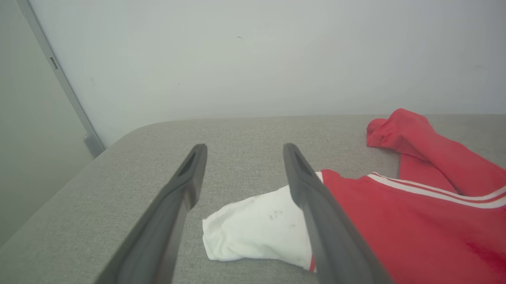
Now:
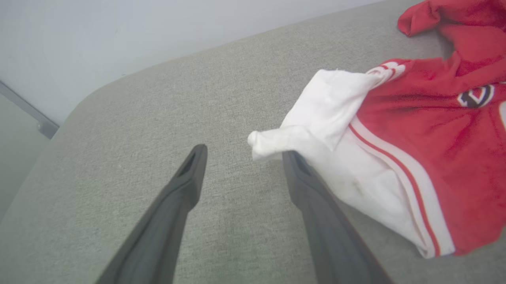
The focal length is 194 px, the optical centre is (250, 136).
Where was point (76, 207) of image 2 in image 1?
[105, 226]
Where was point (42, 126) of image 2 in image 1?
[88, 138]
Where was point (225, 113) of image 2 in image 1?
[247, 182]
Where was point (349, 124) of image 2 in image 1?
hidden
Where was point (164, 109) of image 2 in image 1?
hidden
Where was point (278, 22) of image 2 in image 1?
[309, 107]
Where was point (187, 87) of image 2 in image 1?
[222, 149]
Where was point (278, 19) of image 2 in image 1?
[309, 105]
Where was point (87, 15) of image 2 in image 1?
[162, 68]
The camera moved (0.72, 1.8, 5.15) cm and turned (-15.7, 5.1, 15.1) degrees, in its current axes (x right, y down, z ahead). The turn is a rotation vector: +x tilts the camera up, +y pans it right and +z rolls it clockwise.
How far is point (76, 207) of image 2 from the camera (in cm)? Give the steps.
Match in image 1: (105, 226)
Lens distortion: too large to triangulate
Depth by eye ≈ 19.2 cm
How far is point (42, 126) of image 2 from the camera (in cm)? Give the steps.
Match in image 1: (88, 138)
Lens distortion: too large to triangulate
Depth by eye ≈ 60.6 cm
